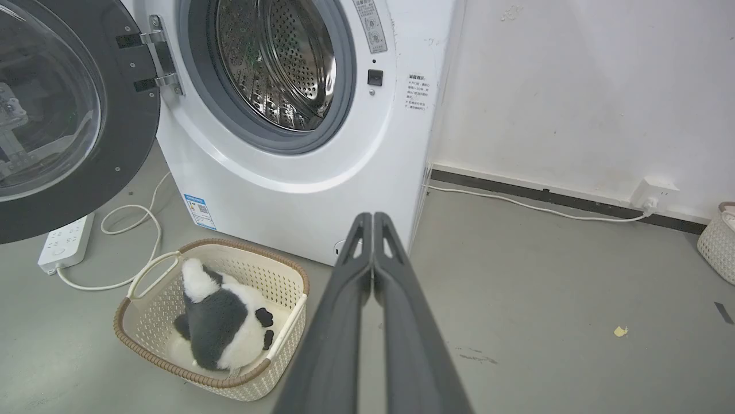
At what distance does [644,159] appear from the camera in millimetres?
793

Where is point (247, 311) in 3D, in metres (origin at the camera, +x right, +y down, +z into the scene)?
(-0.208, 0.189, 0.491)

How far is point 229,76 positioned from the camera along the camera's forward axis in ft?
1.889

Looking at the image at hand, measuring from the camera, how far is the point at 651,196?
808 millimetres

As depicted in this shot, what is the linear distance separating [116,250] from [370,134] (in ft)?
2.548

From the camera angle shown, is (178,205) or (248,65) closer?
(248,65)

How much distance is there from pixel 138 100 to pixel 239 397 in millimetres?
534

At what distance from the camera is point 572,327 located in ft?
2.011

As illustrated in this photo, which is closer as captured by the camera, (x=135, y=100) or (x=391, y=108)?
(x=391, y=108)

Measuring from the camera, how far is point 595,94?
746 millimetres

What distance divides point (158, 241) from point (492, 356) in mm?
886

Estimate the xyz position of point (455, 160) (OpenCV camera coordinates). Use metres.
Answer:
(0.310, -0.153, 0.986)

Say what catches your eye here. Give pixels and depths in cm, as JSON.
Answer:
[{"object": "door", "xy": [62, 109], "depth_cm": 38.8}]

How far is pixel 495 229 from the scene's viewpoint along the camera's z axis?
86.2 centimetres

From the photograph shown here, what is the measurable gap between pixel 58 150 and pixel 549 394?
0.913 m

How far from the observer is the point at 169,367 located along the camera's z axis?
1.283 feet

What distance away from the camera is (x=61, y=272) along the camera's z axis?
673mm

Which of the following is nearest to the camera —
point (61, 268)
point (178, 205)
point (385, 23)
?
point (385, 23)
